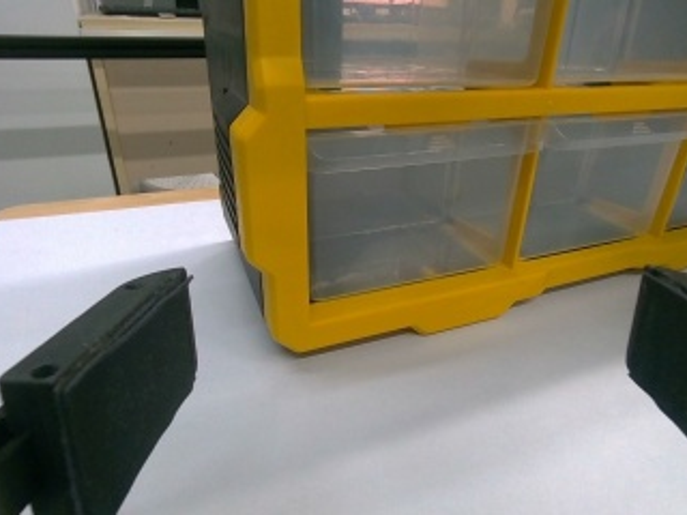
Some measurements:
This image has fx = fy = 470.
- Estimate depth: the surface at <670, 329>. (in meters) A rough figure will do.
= 0.08
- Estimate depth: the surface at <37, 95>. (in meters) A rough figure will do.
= 1.17
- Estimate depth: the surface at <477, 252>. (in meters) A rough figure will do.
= 0.25
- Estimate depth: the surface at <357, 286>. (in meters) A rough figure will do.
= 0.23
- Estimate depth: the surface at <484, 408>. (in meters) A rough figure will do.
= 0.20
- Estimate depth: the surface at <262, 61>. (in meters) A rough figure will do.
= 0.16
